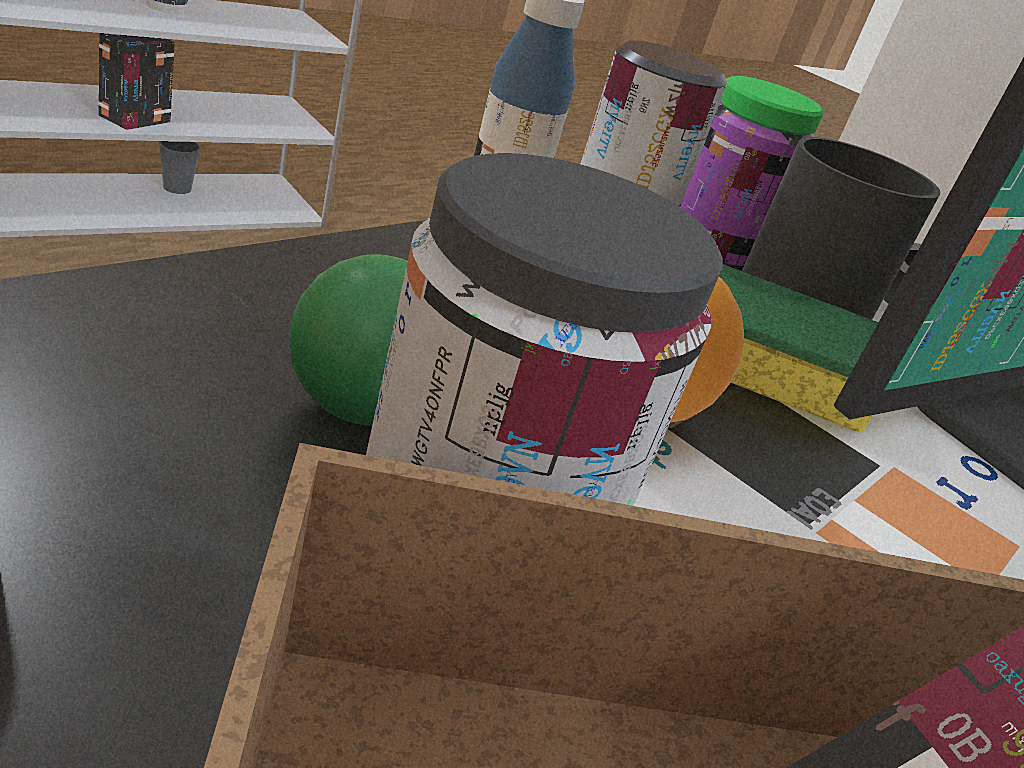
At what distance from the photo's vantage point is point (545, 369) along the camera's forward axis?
0.23m

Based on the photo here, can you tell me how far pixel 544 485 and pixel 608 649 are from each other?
0.06 metres

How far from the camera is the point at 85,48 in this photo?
238.4 centimetres

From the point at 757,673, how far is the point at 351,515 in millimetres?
131

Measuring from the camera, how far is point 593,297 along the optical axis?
0.22 metres

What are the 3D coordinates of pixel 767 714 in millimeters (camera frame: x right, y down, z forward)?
(79, 102, 281)

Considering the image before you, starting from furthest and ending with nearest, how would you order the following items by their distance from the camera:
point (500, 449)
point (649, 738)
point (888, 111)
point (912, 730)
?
point (888, 111)
point (649, 738)
point (500, 449)
point (912, 730)

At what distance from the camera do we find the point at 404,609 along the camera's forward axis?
252mm

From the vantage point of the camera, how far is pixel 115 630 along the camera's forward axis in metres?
0.26

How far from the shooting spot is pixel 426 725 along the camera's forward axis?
0.830 feet

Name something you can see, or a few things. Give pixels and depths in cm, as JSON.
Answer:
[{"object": "mug", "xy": [841, 224], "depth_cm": 49.0}]

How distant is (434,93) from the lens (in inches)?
112.08

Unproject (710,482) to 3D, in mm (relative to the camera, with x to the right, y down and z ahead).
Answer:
(85, 42, 389)

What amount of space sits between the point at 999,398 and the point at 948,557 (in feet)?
0.55

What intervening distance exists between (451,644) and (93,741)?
9.5 cm

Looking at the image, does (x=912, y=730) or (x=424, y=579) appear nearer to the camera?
(x=912, y=730)

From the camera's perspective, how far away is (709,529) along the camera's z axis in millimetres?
240

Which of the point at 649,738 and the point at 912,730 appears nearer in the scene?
the point at 912,730
